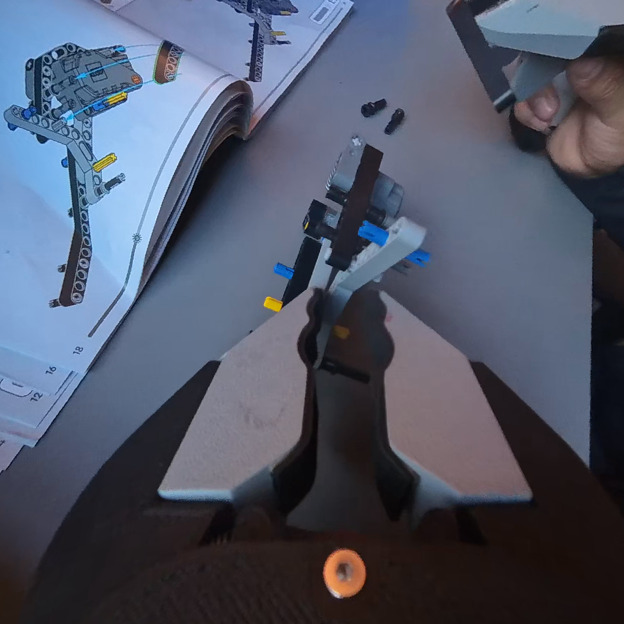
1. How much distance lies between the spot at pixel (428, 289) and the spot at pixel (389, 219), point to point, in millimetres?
Roughly 77 millimetres.
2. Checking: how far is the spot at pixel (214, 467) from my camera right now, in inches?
About 3 inches.
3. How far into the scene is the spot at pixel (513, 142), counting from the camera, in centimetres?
Roughly 29 centimetres from the viewpoint.
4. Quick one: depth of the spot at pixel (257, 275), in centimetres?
Around 18 centimetres.
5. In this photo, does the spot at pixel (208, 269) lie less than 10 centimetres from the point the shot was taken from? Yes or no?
No
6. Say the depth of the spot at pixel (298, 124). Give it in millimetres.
I'd say 233 millimetres.
